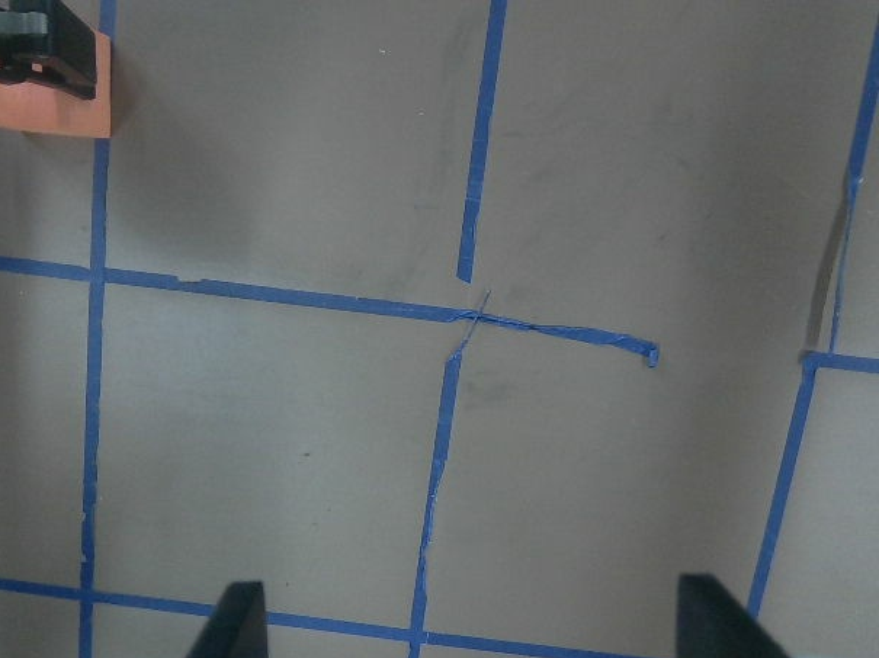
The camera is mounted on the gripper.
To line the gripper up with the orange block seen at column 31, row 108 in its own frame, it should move 230 mm left and 170 mm up.
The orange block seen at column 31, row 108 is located 368 mm from the end effector's fingertips.
